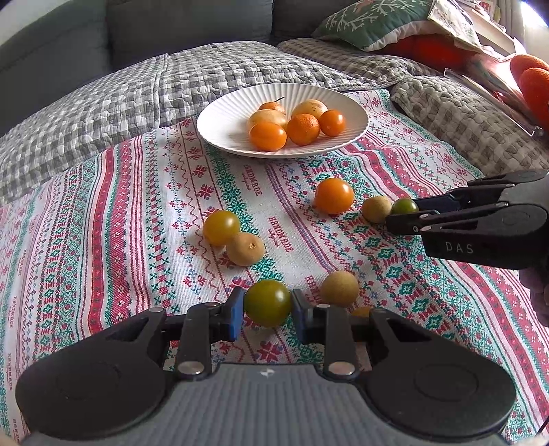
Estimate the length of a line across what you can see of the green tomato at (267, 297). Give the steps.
Actual size: about 2.9 cm
Edge pixels: (267, 279), (267, 327)
Size in pixels = 327 - 279 = 48 px
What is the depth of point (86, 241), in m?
0.221
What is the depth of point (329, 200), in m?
0.218
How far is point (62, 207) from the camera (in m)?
0.264
